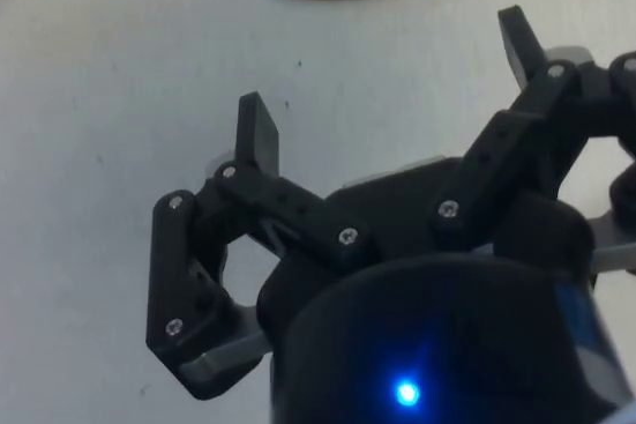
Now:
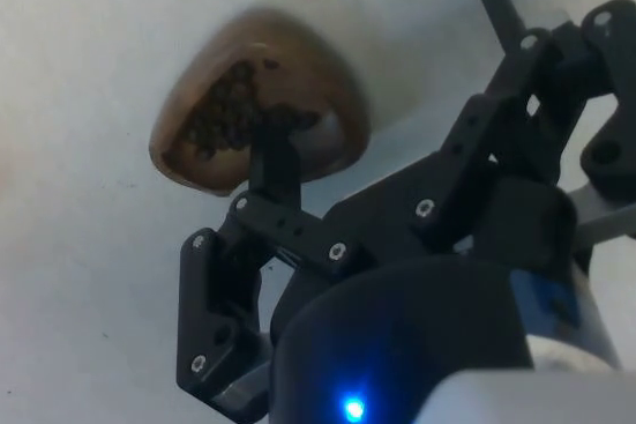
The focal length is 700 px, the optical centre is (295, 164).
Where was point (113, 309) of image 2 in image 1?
[122, 126]
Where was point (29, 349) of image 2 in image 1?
[11, 163]
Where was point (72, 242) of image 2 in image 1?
[117, 39]
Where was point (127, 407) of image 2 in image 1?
[81, 251]
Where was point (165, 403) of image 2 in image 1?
[121, 251]
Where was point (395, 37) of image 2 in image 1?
out of view
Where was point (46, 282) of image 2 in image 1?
[69, 83]
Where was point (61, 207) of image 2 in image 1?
out of view
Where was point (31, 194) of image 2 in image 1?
out of view
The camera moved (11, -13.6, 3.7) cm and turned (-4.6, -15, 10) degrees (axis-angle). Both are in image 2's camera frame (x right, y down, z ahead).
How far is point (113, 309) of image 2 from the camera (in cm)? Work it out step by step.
Same point in image 1: (122, 126)
Lens distortion: small
Without the rotation = (122, 126) rotated by (4.6, 15, -10) degrees = (299, 85)
Parallax in y = 85 - 309 = -224 px
Pixels from centre = 85 - 164 = -79 px
Depth = (focal length * move down - pixels from centre * move ahead) / parallax = (700 * (-13.6) - (-79) * 3.7) / (-224) = (-9520 - (-292.3)) / (-224) = -9227.7 / (-224) = 41.2 cm
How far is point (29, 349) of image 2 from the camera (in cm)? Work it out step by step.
Same point in image 1: (11, 163)
Lens distortion: small
Without the rotation = (11, 163) rotated by (4.6, 15, -10) degrees = (206, 139)
Parallax in y = 139 - 349 = -210 px
Pixels from centre = 139 - 164 = -25 px
Depth = (focal length * move down - pixels from centre * move ahead) / parallax = (700 * (-13.6) - (-25) * 3.7) / (-210) = (-9520 - (-92.5)) / (-210) = -9427.5 / (-210) = 44.9 cm
